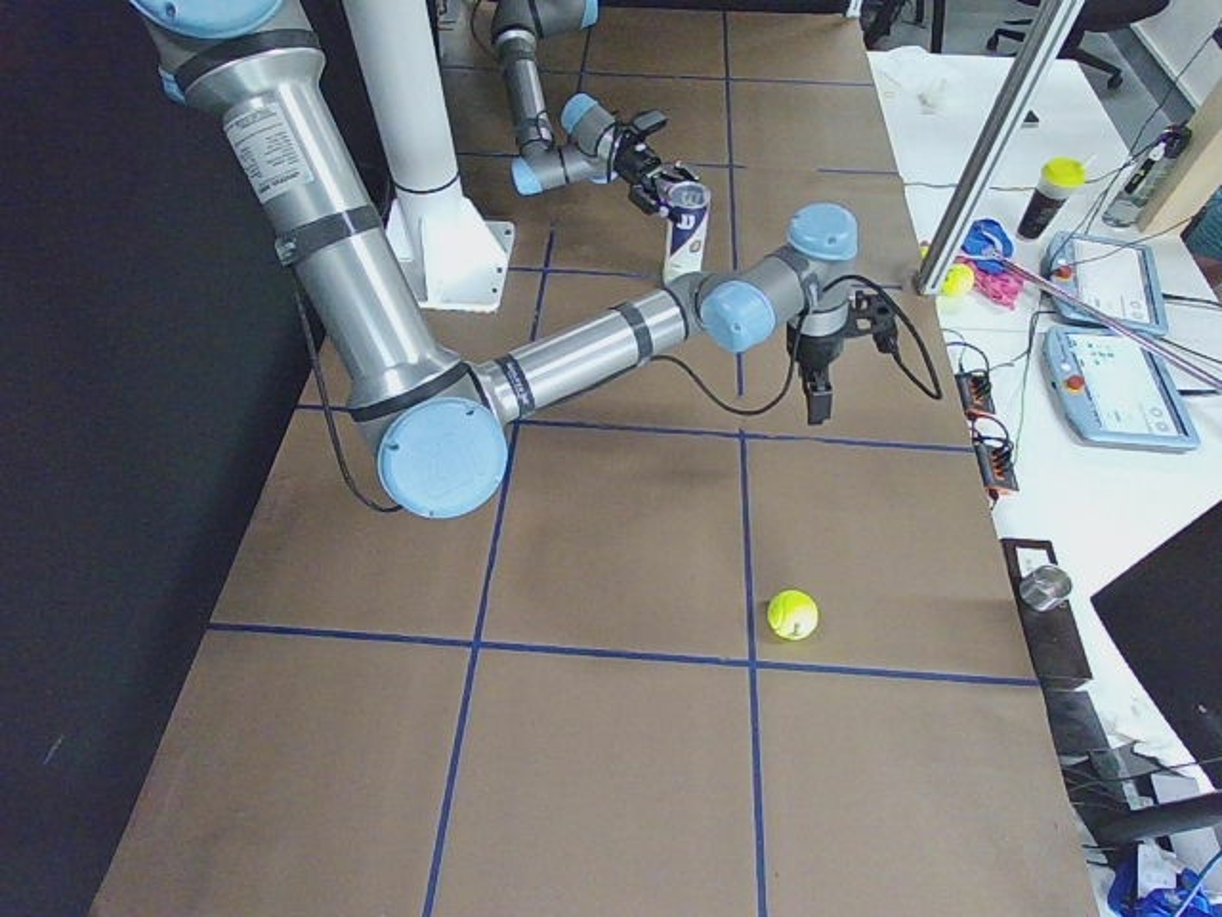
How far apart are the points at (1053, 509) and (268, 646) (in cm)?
132.5
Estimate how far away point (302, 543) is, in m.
1.11
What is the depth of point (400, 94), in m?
1.12
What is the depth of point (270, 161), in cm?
56.5
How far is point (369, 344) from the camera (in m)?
0.62
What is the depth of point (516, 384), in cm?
80.9
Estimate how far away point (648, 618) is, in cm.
104.4
